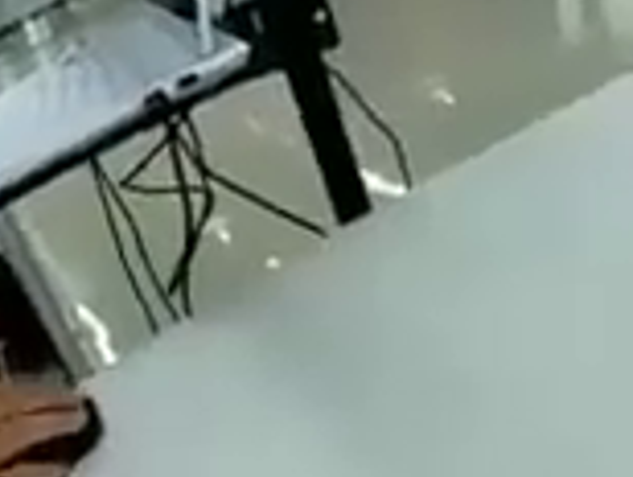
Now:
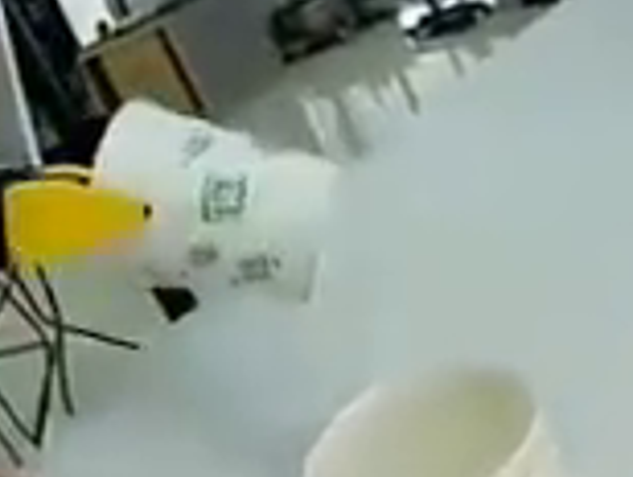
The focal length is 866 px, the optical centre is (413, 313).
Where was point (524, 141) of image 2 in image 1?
out of view
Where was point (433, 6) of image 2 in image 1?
out of view
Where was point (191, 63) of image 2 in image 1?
out of view
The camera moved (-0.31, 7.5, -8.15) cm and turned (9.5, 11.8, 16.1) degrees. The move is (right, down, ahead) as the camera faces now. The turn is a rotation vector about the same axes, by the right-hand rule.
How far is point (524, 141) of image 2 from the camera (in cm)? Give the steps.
In image 1: out of view, so can't triangulate
Depth: about 74.8 cm
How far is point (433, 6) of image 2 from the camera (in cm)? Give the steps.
In image 1: out of view, so can't triangulate
Depth: about 463.5 cm
